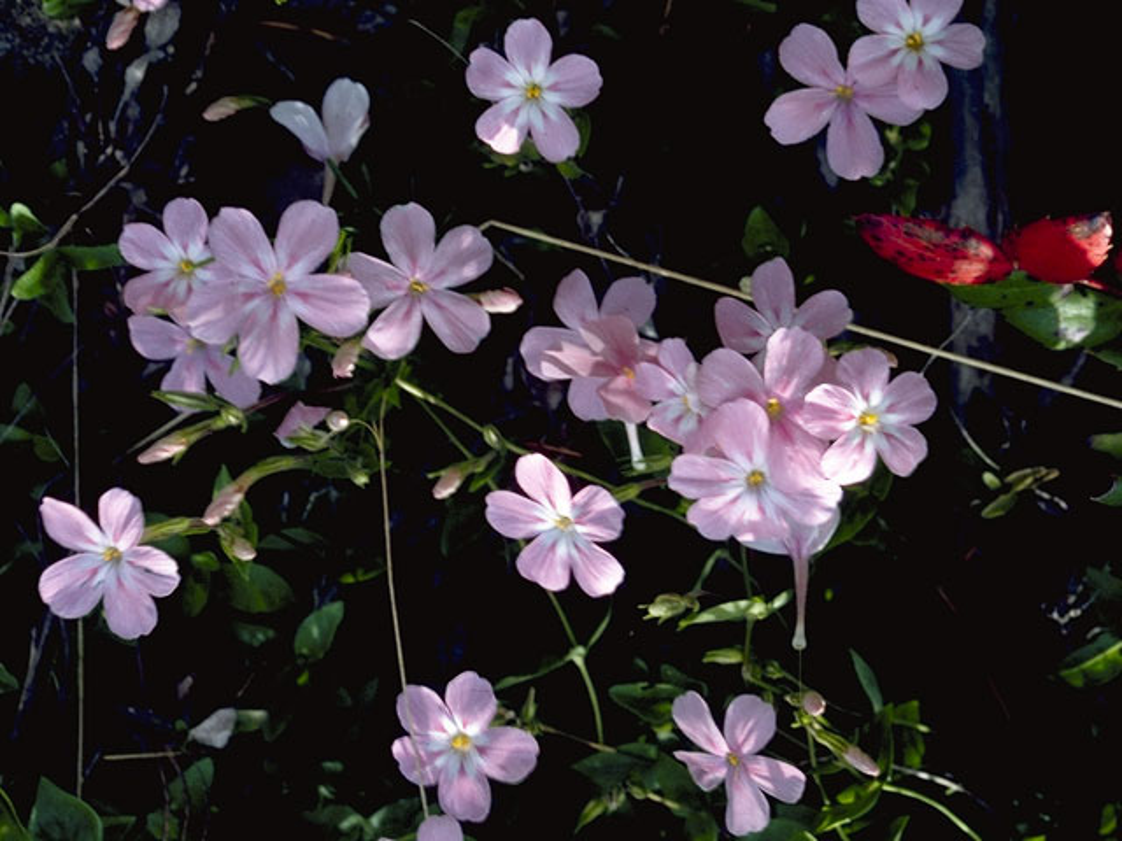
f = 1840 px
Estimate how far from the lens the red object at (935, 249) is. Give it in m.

0.297 meters

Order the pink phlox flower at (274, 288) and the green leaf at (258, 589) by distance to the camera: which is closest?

the pink phlox flower

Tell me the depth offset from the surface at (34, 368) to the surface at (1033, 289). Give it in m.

-0.049 meters

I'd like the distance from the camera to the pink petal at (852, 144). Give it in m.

0.312 meters

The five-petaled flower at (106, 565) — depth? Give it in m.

0.319 meters

